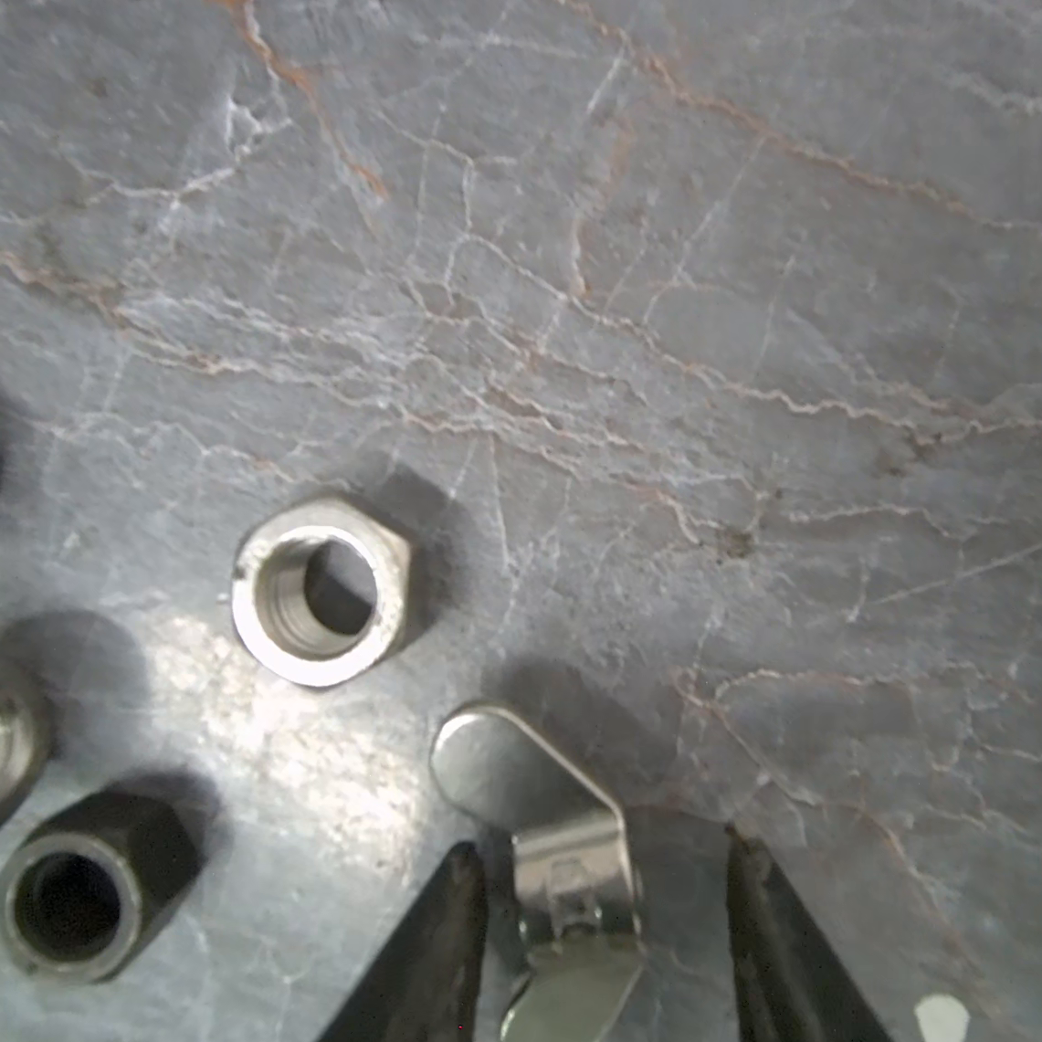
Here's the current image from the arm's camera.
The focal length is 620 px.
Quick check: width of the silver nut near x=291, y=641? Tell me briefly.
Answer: The width across the silver nut near x=291, y=641 works out to 0.024 m.
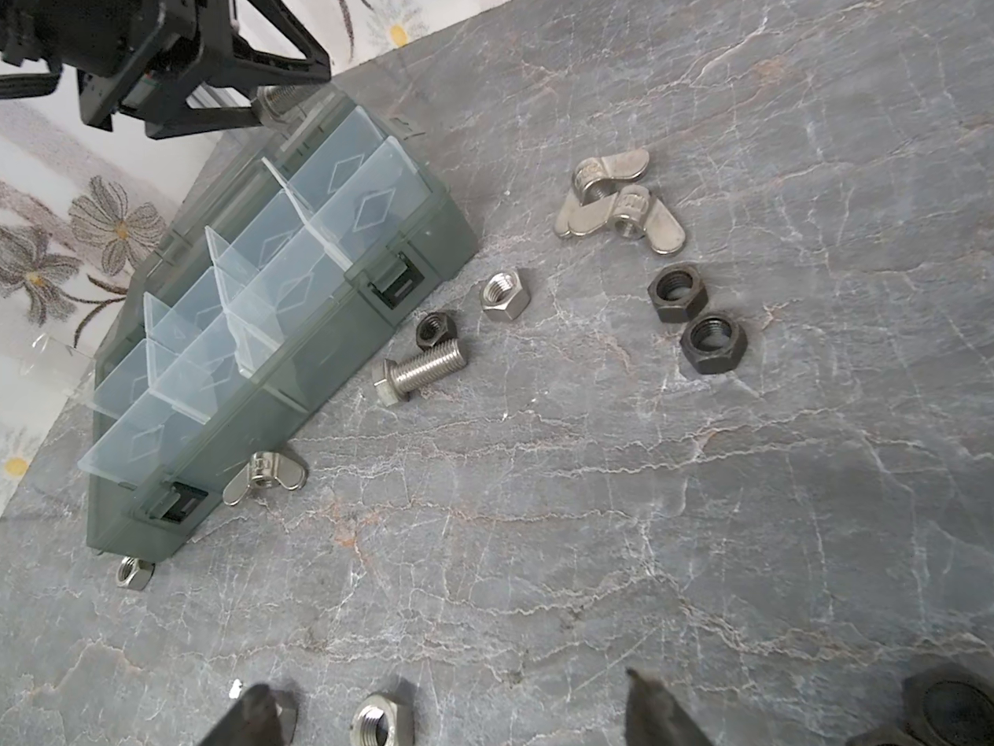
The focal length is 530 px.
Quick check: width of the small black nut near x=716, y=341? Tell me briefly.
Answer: The width across the small black nut near x=716, y=341 works out to 0.024 m.
